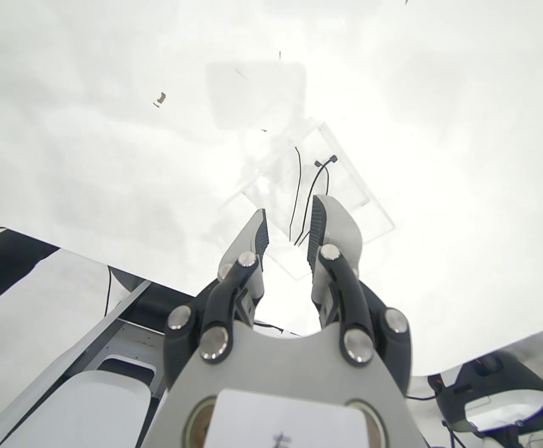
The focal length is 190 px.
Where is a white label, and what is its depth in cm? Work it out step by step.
Pixel: (246, 419)
Endpoints: (211, 418), (365, 418)
Size in pixels = 365 - 211 = 154 px
Physical size: about 3.6 cm
Distance from the camera = focal length * physical size / size in pixels = 190 * 3.6 / 154 = 4.4 cm
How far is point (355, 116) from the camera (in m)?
0.14
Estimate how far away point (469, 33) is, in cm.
11.2
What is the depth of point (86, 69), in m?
0.13
